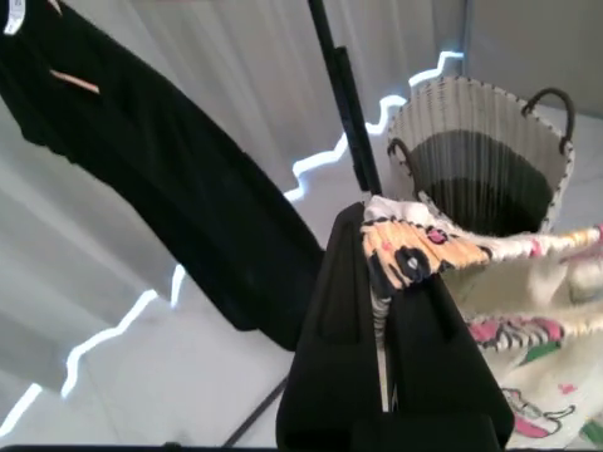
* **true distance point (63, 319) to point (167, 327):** 0.33 meters
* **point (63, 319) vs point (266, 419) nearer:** point (266, 419)
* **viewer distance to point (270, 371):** 1.12 meters
